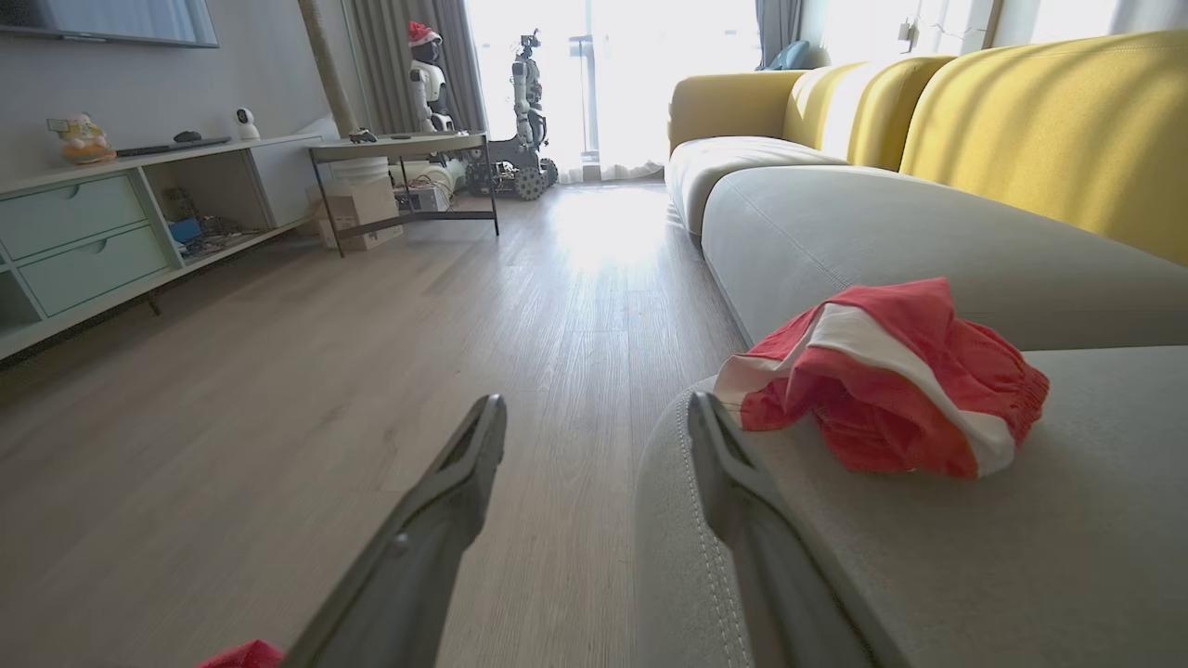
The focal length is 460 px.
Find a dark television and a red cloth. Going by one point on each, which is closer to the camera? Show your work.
Dark television: at (113, 24), depth: about 150.7 cm
Red cloth: at (922, 392), depth: about 22.0 cm
Depths: 22.0 < 150.7
Answer: red cloth
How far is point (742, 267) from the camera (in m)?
1.052
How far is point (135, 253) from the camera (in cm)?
136.6
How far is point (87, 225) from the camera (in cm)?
122.8
